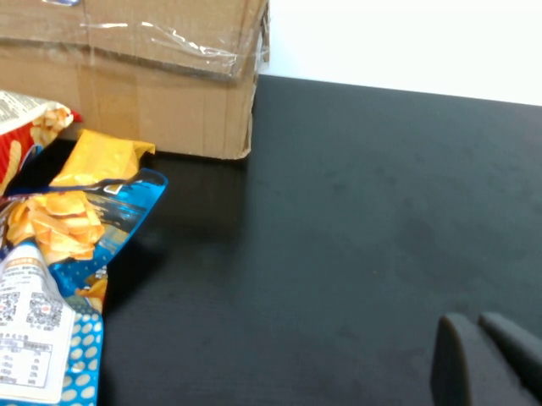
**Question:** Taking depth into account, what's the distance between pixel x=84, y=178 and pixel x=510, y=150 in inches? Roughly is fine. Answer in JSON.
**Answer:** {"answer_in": 17}

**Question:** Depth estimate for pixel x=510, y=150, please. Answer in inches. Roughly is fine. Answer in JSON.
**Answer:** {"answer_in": 22}

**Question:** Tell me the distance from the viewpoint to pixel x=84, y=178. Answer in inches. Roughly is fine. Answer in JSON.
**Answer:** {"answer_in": 15}

